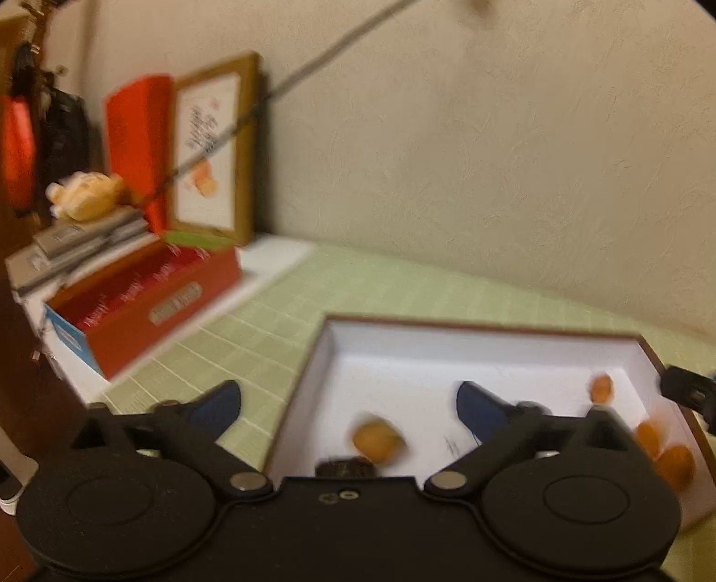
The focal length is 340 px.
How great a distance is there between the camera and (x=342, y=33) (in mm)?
401

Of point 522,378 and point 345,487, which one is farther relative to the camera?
point 522,378

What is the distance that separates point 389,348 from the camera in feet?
0.992

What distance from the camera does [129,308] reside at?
28.2 centimetres

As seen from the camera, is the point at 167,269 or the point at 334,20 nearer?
the point at 334,20

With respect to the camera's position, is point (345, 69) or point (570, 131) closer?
point (570, 131)

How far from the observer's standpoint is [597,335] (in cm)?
27.1

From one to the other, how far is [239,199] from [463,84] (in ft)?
1.289

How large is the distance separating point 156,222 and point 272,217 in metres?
0.291

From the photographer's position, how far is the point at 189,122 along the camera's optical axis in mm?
550

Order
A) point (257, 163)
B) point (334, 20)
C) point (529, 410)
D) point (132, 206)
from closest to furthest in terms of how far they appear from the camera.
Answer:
point (529, 410) < point (334, 20) < point (257, 163) < point (132, 206)

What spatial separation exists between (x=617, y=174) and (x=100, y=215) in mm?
961

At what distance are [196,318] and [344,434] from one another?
24.1 cm

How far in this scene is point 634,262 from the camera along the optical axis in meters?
0.352

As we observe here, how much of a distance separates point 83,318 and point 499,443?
0.504 meters

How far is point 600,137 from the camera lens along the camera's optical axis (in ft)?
1.029

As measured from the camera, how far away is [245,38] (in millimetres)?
467

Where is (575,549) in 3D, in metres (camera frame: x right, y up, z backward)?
(0.036, -0.041, -0.034)

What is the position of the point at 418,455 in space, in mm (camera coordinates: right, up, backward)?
(43, -115, -216)

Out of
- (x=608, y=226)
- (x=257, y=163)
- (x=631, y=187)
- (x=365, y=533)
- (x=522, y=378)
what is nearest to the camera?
(x=365, y=533)

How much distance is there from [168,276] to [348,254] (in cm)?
28.5

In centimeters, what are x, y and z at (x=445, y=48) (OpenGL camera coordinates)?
(11.8, 32.3, -35.6)

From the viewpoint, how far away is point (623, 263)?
1.184 ft
